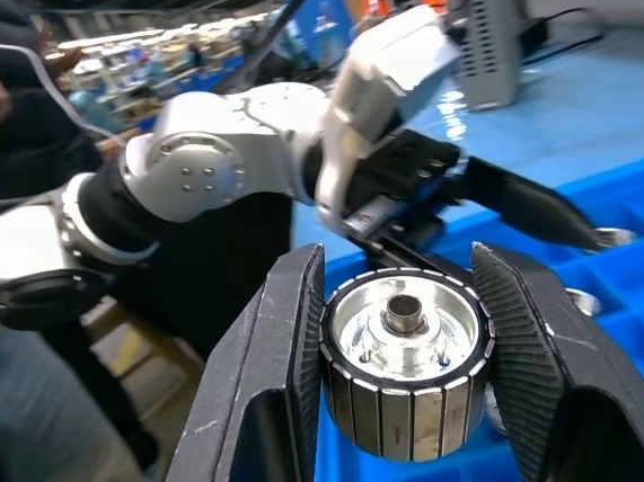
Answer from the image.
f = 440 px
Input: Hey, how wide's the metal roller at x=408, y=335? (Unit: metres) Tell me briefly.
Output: Width-wise, the metal roller at x=408, y=335 comes in at 0.030 m.
